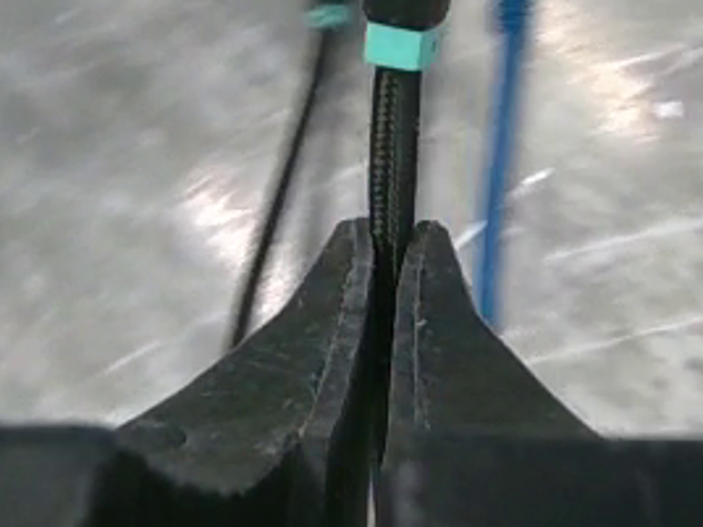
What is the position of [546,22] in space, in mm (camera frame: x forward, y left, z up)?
(322, -63, 77)

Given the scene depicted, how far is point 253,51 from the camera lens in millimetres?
346

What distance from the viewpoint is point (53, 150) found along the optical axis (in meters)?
0.363

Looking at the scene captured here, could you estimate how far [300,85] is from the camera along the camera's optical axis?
0.342m

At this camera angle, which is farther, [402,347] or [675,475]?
[402,347]

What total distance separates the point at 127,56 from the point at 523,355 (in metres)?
0.168

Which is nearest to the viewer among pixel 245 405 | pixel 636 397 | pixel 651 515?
pixel 651 515

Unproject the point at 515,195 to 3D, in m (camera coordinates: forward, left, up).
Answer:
(0.323, -0.052, 0.022)

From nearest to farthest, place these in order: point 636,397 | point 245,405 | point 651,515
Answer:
point 651,515 → point 245,405 → point 636,397

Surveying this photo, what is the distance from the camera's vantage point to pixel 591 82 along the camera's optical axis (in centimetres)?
31.8

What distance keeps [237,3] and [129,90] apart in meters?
0.048

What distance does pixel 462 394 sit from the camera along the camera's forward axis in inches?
3.44

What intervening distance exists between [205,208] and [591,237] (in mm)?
127

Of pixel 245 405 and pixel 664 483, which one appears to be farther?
pixel 245 405

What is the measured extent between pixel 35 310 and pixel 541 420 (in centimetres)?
30.6

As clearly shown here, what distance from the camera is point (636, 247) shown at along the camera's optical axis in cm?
31.4

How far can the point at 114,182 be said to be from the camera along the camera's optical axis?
0.358m

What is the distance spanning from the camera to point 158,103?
1.162ft

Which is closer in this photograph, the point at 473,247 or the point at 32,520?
the point at 32,520

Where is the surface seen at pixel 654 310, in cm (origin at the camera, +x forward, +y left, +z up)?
(31.2, -9.2, -1.4)

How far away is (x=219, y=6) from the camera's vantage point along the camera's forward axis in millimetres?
350

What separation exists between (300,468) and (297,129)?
0.908ft
